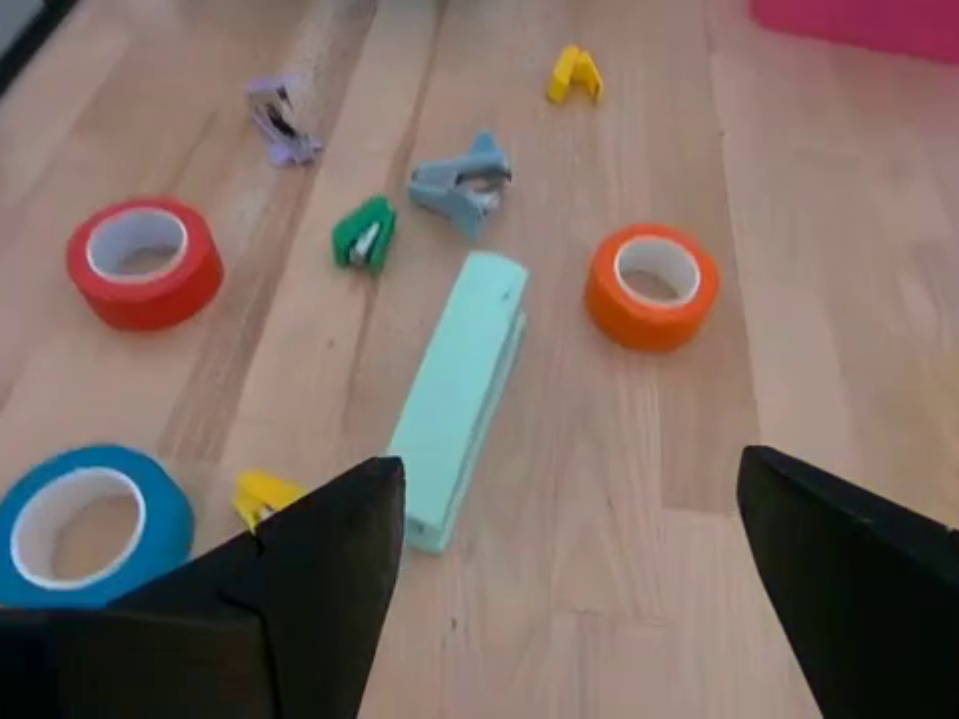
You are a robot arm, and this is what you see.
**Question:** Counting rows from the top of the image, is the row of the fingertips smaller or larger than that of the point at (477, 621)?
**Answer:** Smaller.

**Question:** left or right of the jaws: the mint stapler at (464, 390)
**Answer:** Left.

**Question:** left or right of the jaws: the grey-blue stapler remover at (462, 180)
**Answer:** Left.

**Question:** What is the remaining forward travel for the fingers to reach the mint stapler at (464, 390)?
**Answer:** Roughly 0.127 metres.

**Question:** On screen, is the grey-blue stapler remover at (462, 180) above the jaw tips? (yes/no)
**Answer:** Yes.

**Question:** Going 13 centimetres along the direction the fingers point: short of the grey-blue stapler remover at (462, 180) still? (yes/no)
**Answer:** Yes.

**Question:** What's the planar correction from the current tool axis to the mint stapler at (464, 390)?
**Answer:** 0.027 metres to the left and 0.039 metres down.

